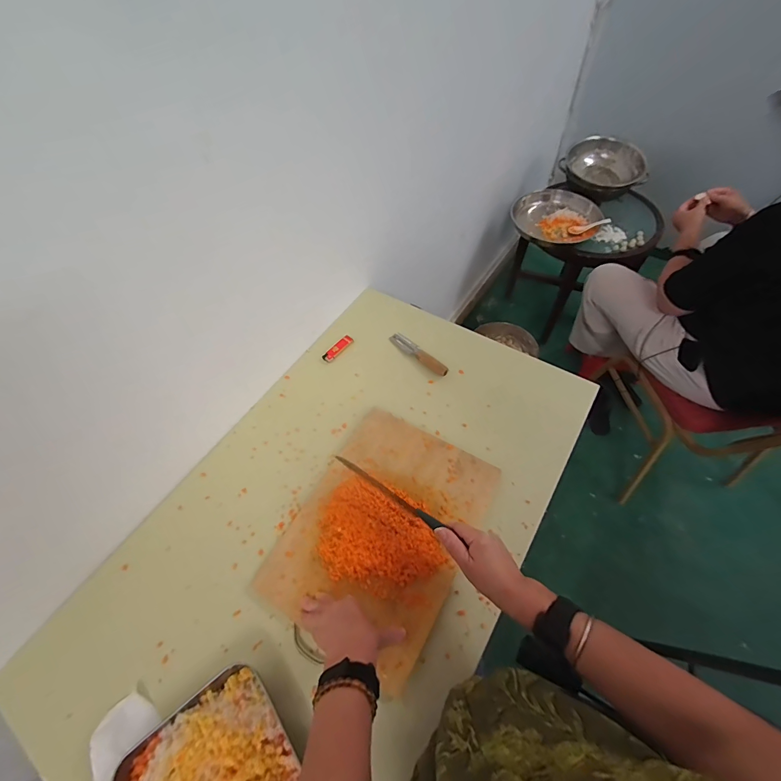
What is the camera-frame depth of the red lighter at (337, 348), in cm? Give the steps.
Edge pixels: (324, 361), (350, 337)
Real size across the line of sight ≈ 8.3 cm
Size in the image = √((350 − 324)² + (361 − 337)²) = 35 px
Focal length ≈ 370 px
Distance = focal length × real size / size in the image = 370 × 8.3 / 35 = 87.7 cm
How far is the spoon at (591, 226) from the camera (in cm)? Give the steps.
Edge pixels: (567, 232), (611, 222)
Real size across the line of sight ≈ 15.9 cm
Size in the image = √((611 − 567)² + (232 − 222)²) = 45 px
Distance = focal length × real size / size in the image = 370 × 15.9 / 45 = 130.7 cm
